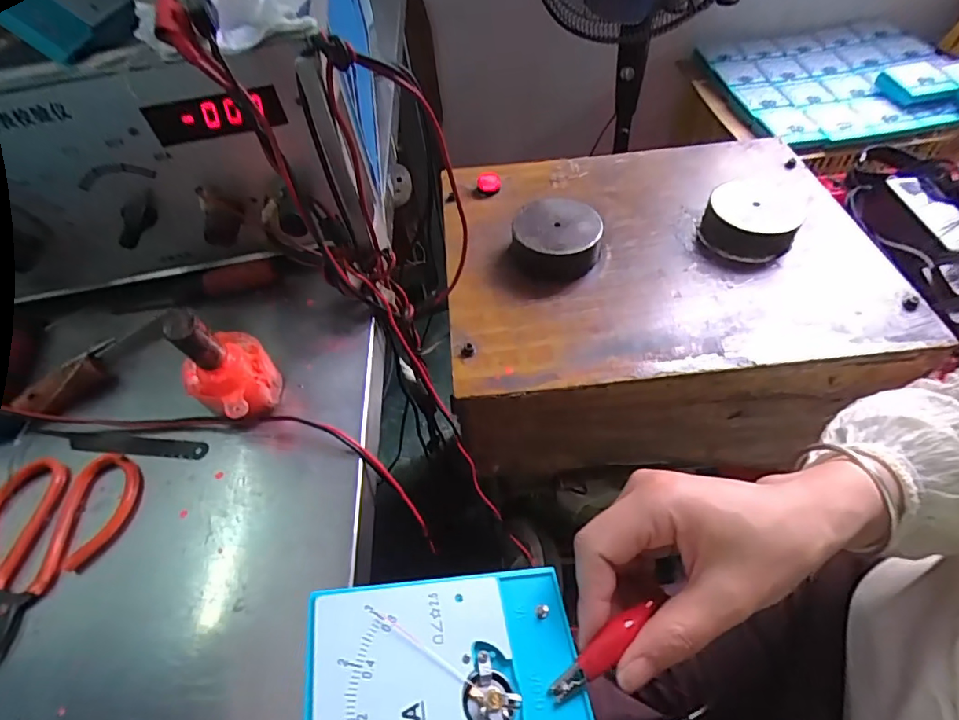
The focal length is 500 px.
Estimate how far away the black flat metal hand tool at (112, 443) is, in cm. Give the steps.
Edge pixels: (41, 434), (209, 447)
Real size across the line of sight ≈ 10.5 cm
Size in pixels = √((209 - 41)² + (447 - 434)²) = 169 px
Distance from the camera = focal length × real size / size in pixels = 500 × 10.5 / 169 = 31.1 cm
